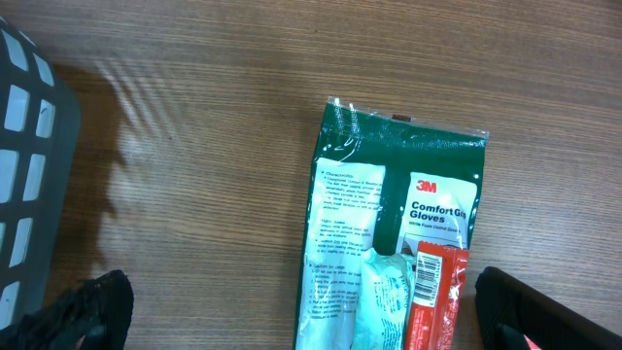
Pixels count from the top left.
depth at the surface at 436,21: 26.5 centimeters.
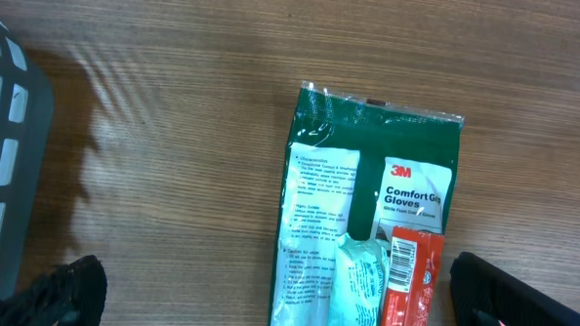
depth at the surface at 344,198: 23.5 centimeters.
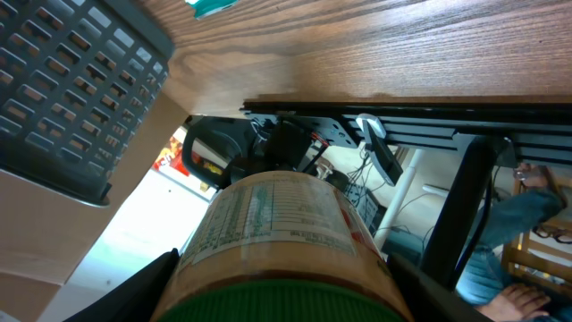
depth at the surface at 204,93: 63.6 centimeters.
